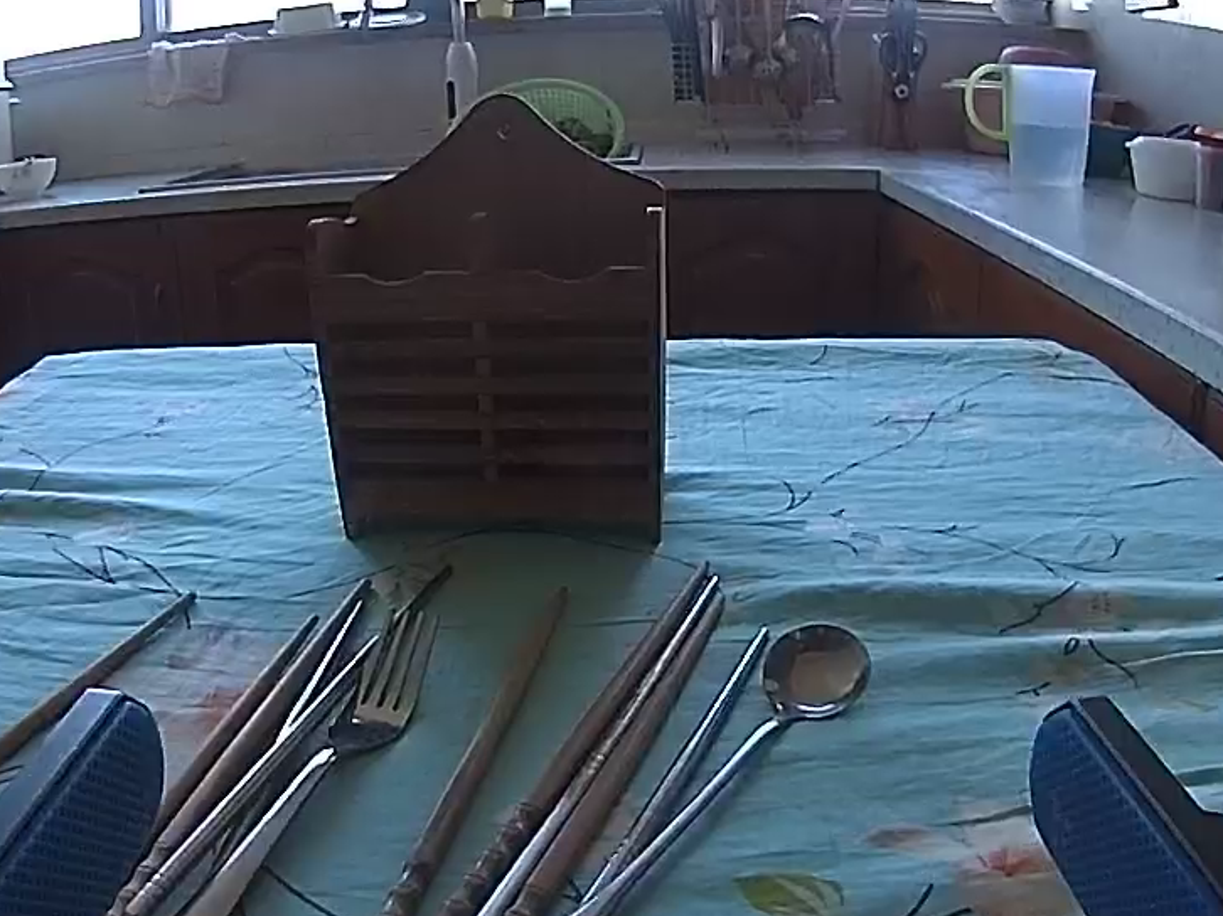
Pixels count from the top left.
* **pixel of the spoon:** (730, 766)
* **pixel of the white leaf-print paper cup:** not in frame
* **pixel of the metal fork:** (356, 718)
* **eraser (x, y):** not in frame
